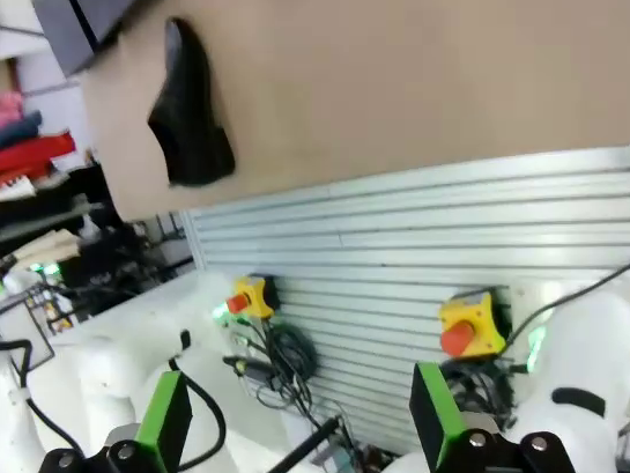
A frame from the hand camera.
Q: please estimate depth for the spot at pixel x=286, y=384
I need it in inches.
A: 36.8 inches
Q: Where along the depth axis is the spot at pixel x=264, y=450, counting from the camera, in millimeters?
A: 1032 millimeters
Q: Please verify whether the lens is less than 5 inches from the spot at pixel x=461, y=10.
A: no
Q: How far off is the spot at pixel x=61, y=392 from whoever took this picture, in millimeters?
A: 931 millimeters
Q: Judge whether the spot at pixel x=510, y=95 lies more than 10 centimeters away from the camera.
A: yes
